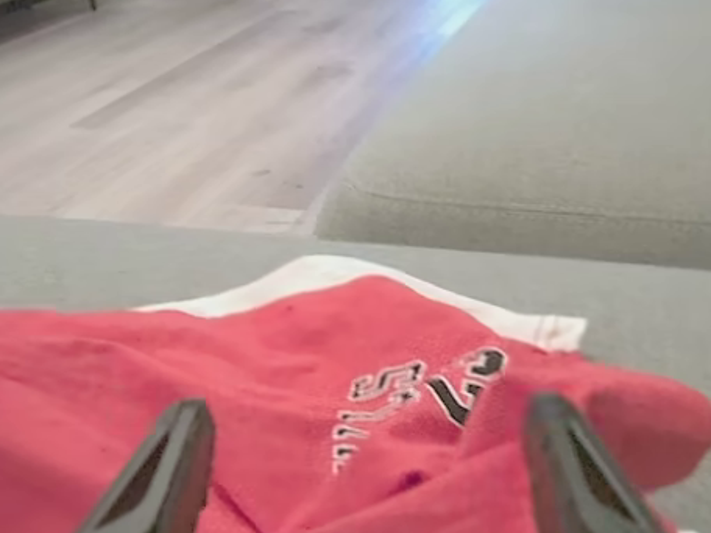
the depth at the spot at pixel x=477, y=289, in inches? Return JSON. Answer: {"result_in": 14.2}
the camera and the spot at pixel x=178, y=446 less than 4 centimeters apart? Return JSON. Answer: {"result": false}
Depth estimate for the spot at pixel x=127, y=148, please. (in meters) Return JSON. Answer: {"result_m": 1.665}
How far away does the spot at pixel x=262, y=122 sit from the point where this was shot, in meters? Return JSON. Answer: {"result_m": 1.774}
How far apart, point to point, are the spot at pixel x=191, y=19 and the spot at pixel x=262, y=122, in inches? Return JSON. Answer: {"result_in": 45.1}
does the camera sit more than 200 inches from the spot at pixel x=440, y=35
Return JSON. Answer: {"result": false}
